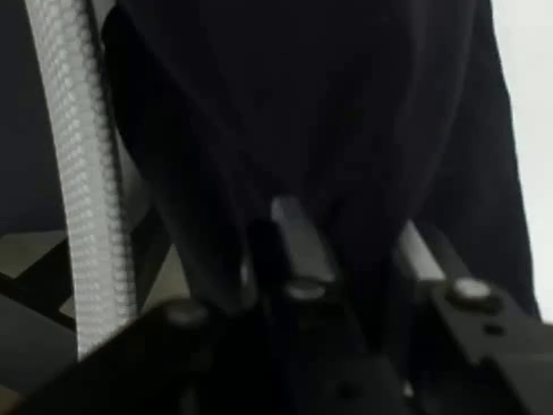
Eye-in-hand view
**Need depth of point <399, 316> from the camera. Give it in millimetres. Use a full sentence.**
From the lens, point <399, 316> is about 153 millimetres away.

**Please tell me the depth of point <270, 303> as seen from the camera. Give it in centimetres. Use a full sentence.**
In camera coordinates, point <270, 303> has a depth of 12.8 centimetres.

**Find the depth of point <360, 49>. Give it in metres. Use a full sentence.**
The range from the camera to point <360, 49> is 0.159 metres.

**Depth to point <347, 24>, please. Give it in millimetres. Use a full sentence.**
Point <347, 24> appears at a camera distance of 160 millimetres.

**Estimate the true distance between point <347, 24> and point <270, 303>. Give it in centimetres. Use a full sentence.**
The 3D distance between point <347, 24> and point <270, 303> comes to 6.0 centimetres.

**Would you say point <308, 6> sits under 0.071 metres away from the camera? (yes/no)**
no

